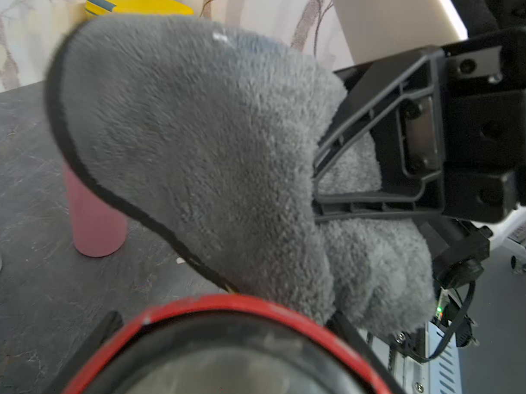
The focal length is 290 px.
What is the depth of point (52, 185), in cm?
42.3
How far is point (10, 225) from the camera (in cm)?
36.4
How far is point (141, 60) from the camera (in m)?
0.093
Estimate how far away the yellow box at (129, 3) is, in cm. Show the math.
Physical size ≈ 21.9 cm
Endpoints: (85, 4), (177, 2)
Size in the image = √((177 − 85)² + (4 − 2)²) = 92 px
Distance = focal length × physical size / size in the image = 290 × 21.9 / 92 = 69.0 cm
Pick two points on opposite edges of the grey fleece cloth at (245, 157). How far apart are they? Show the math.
Physical size ≈ 15.7 cm
Endpoints: (59, 48), (429, 265)
Size in the image = √((429 − 59)² + (265 − 48)²) = 429 px
